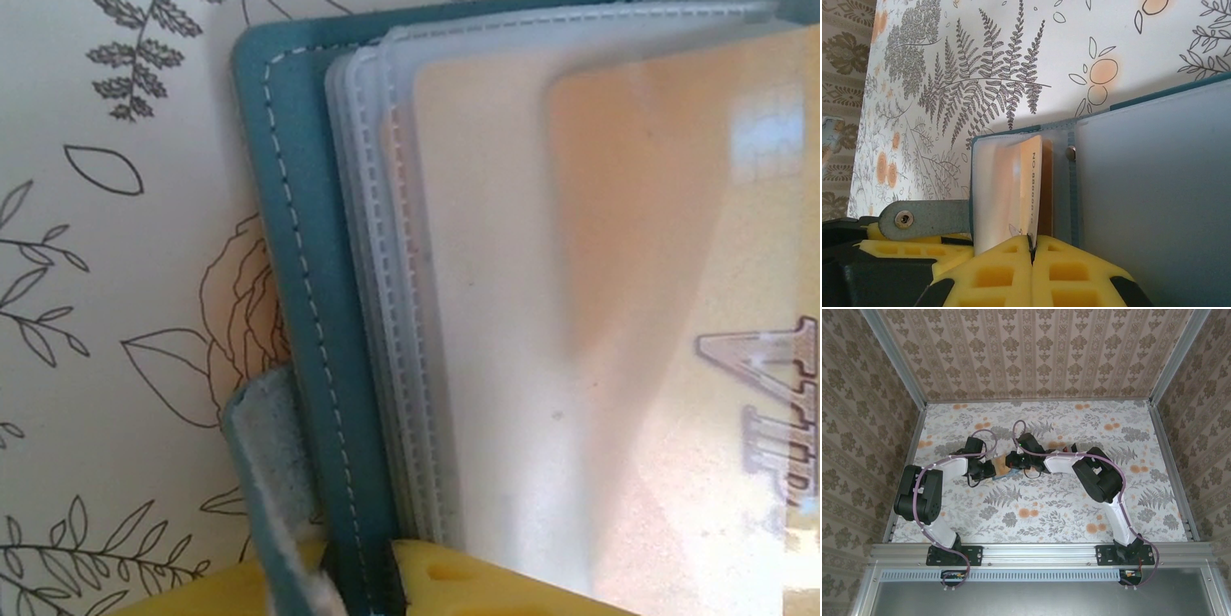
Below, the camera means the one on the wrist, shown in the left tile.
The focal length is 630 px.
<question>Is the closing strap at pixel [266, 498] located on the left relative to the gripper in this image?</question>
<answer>yes</answer>
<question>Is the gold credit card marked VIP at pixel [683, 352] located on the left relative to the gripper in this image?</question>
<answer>no</answer>
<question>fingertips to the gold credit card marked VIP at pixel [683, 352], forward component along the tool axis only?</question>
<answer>0.6 centimetres</answer>
